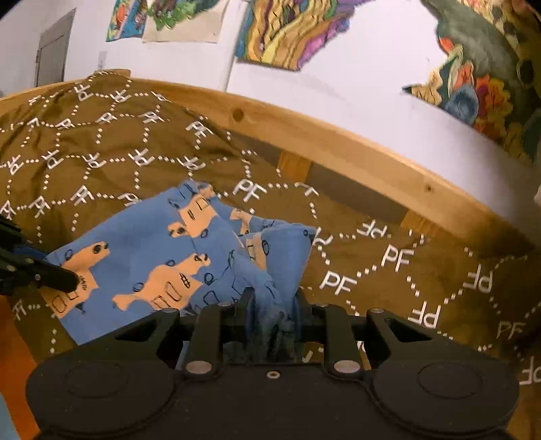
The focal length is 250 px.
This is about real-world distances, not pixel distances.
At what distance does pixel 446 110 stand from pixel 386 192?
6.42 inches

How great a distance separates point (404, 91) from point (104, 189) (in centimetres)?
43.2

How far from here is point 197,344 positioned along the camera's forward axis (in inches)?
2.66

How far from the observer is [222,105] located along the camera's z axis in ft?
1.17

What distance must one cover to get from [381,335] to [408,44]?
15.41 inches

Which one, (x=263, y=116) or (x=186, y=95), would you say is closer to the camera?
(x=263, y=116)

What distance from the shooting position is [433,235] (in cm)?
28.8

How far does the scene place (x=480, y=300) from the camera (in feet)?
0.59

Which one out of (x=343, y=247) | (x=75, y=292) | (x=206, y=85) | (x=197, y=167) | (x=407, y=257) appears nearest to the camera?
(x=75, y=292)

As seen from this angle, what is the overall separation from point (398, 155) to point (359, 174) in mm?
58

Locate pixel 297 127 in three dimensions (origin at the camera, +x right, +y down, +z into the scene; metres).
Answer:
(0.032, -0.145, 0.324)

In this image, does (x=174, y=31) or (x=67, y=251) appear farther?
(x=174, y=31)

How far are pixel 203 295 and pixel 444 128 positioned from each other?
372 mm

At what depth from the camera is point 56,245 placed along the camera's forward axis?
223mm

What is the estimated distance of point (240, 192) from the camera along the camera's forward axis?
0.995 ft

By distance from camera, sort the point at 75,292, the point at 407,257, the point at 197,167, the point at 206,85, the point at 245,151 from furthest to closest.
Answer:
1. the point at 206,85
2. the point at 245,151
3. the point at 197,167
4. the point at 407,257
5. the point at 75,292

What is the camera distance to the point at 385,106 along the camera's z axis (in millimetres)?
311

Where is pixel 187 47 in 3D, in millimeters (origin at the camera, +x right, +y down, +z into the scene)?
(-182, -393, 403)

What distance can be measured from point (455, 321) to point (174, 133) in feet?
1.36

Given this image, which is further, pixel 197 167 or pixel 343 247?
pixel 197 167

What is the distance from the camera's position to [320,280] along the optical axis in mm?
261

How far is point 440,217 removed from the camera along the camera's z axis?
0.28 meters

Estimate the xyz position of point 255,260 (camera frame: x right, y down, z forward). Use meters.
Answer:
(-0.012, 0.017, 0.163)
